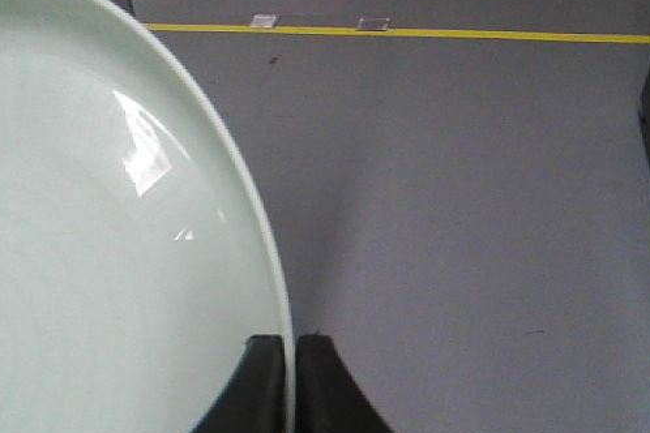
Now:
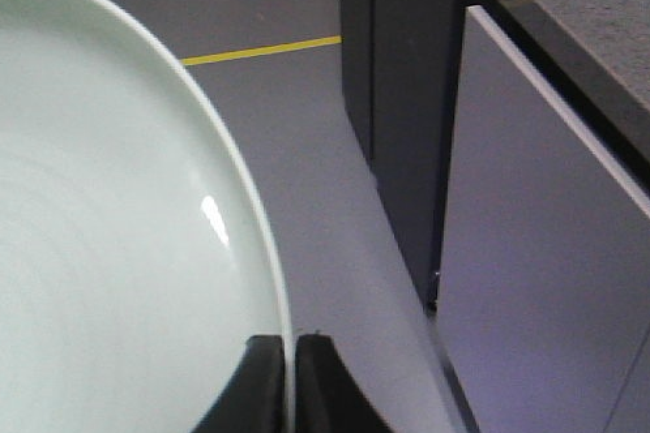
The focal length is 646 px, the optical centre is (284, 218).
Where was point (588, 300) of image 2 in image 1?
out of view
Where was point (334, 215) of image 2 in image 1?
[601, 226]
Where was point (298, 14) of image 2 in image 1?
[600, 6]
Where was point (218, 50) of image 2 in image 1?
[503, 29]
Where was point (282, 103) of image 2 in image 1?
[564, 96]
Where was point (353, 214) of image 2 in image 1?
[623, 230]
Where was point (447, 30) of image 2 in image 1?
out of view
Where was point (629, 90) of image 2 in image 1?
out of view
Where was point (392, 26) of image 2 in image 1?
out of view
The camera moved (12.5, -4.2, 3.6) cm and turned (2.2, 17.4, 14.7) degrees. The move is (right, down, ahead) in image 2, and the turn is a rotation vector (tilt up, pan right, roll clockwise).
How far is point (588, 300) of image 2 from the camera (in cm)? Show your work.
In image 1: out of view, so can't triangulate
Depth by eye: about 62.0 cm
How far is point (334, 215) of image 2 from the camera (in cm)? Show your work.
In image 1: (601, 226)
Lens distortion: small
Without the rotation = (601, 226) rotated by (-2.2, -17.4, -14.7) degrees = (381, 199)
Parallax in x = 381 - 334 = 47 px
Pixels from centre = 381 - 284 = 97 px
Depth = (focal length * move right - pixels from centre * move ahead) / parallax = (646 * 12.5 - 97 * 3.6) / 47 = (8075 - 349.2) / 47 = 7725.8 / 47 = 164.4 cm
